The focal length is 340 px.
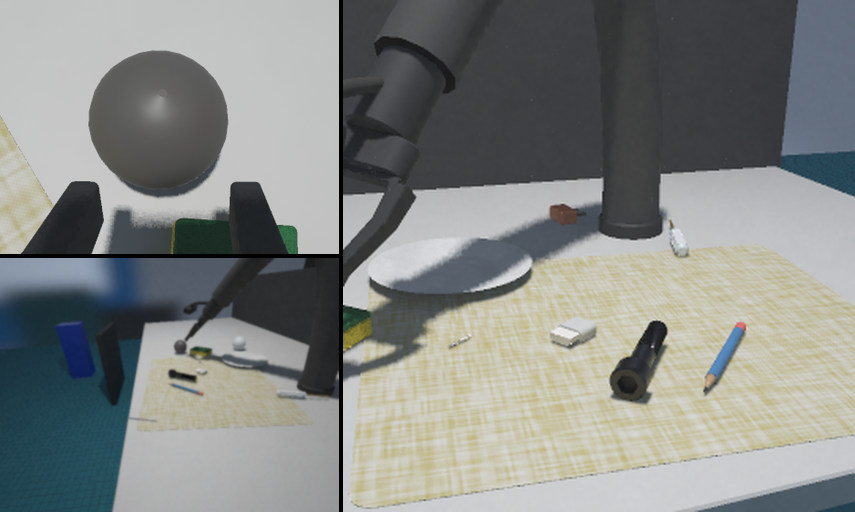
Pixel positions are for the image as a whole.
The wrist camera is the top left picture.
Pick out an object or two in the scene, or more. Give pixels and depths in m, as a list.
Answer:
- ball (157,119): 0.136 m

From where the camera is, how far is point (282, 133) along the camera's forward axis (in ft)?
0.679

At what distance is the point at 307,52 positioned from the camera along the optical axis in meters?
0.226

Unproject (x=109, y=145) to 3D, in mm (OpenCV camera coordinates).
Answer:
(-25, 8, 145)

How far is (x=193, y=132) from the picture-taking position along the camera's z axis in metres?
0.140

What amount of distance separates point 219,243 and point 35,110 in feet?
0.413

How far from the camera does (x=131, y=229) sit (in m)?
0.184

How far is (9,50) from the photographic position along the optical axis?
21.2 centimetres

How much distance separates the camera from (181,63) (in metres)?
0.149

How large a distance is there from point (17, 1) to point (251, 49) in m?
0.151

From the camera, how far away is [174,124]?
136 millimetres

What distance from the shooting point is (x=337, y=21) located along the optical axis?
0.773 feet

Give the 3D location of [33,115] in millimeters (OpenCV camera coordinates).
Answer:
(-77, -7, 200)
